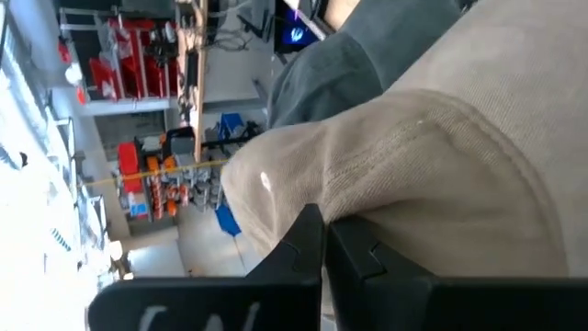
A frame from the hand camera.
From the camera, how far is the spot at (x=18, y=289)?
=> 332.0 centimetres
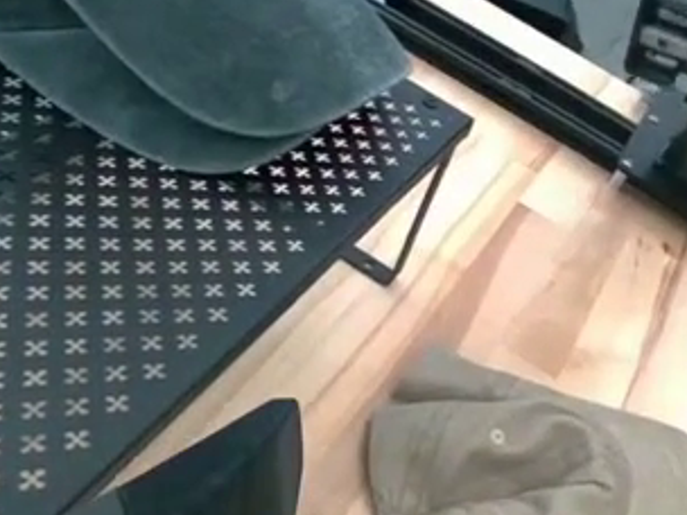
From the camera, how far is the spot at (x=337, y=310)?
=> 46.0 centimetres
